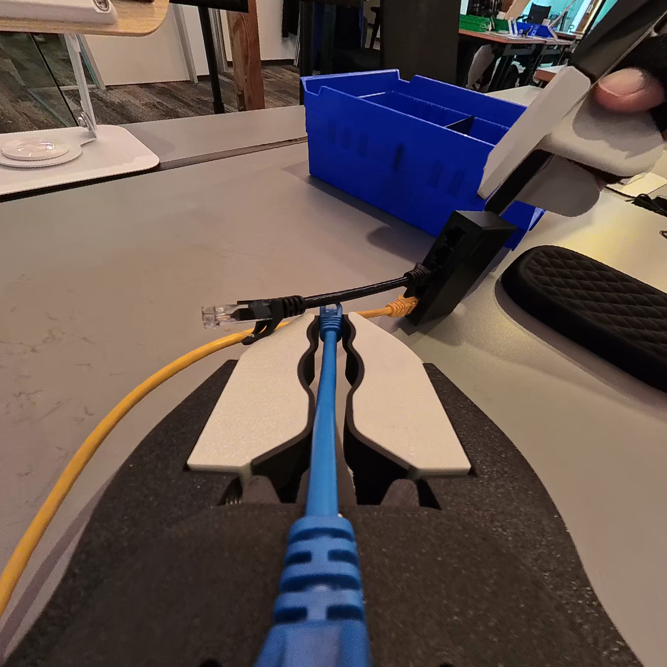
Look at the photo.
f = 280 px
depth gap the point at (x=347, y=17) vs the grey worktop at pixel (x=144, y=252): 1.991 meters
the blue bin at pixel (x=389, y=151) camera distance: 0.302 meters
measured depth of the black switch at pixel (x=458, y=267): 0.187 meters
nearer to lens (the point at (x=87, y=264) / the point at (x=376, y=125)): The point at (x=87, y=264)
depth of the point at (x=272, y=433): 0.071 meters
